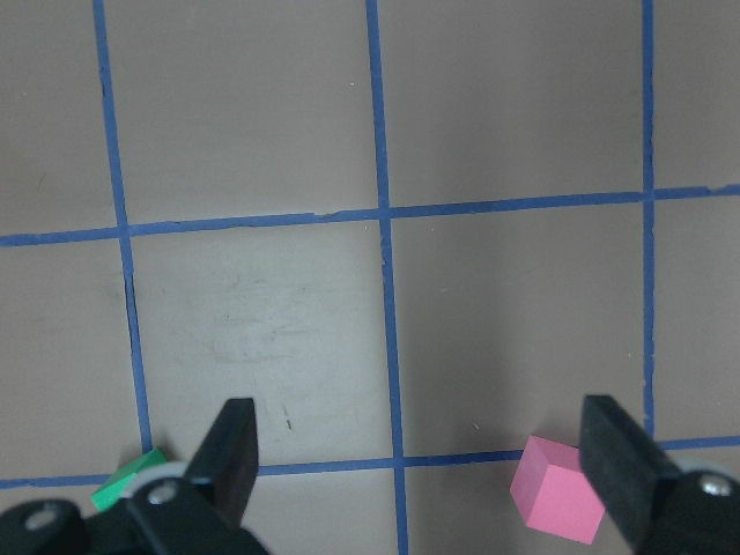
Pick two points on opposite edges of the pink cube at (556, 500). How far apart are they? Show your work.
Physical size ≈ 7.7 cm
Edge pixels: (548, 532), (572, 448)
Size in pixels = √((572 − 548)² + (532 − 448)²) = 87 px
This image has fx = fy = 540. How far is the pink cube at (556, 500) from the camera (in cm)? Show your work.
Depth = focal length × physical size / size in pixels = 540 × 7.7 / 87 = 47.8 cm
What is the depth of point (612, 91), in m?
0.478
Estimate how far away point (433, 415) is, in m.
0.512
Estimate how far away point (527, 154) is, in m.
0.484
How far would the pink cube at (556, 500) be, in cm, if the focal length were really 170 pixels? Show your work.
Depth = focal length × physical size / size in pixels = 170 × 7.7 / 87 = 15.0 cm
